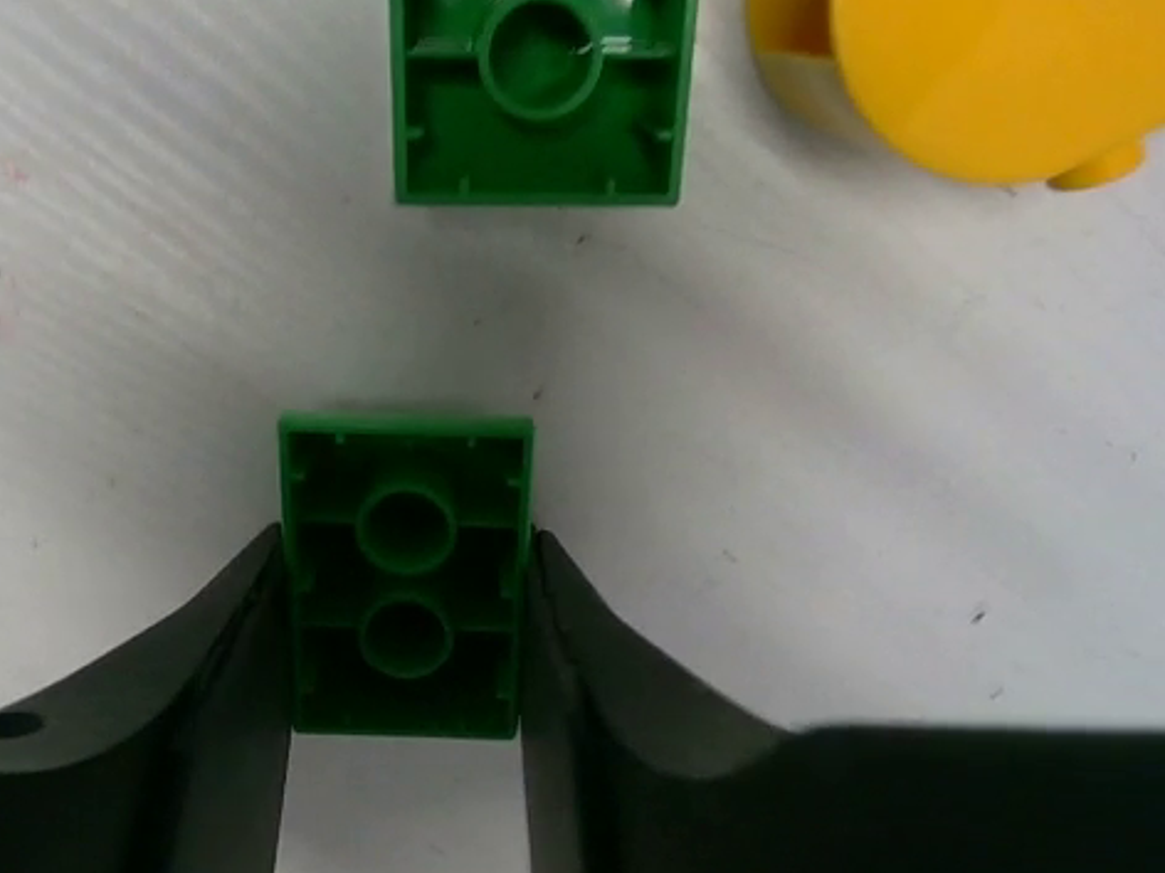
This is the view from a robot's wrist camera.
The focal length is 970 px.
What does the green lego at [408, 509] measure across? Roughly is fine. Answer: ~0.03 metres.
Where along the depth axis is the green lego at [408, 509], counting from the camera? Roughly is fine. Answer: ~0.14 metres.
